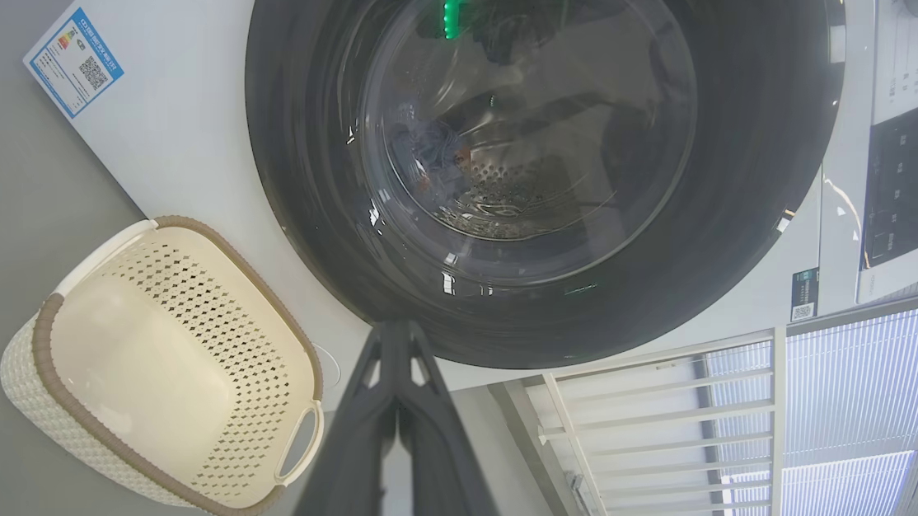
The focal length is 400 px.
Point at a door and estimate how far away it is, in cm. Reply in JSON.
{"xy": [309, 179], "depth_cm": 39.7}
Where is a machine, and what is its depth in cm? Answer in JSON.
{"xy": [185, 119], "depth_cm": 42.8}
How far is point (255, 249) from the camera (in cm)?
49.7
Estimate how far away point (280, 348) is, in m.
0.527
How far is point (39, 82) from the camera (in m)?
0.437
